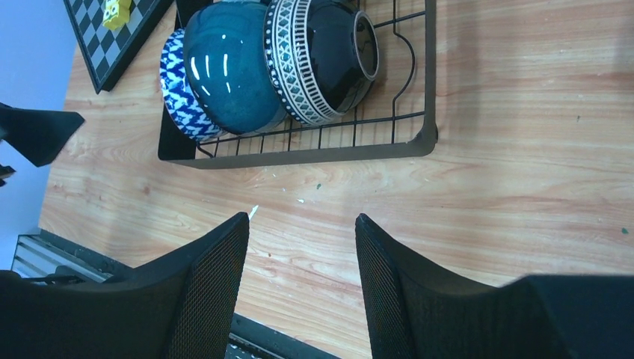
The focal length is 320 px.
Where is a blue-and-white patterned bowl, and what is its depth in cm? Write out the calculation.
Location: (192, 121)
Opposite edges: (165, 43), (204, 140)
Size in the image = sqrt((204 - 165)**2 + (140 - 43)**2) = 105 px
Actual size ~ 9.7 cm
Depth = focal length * actual size / size in the image = 320 * 9.7 / 105 = 29.6 cm
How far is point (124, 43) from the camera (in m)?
0.536
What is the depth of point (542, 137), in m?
0.240
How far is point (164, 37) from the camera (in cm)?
51.5
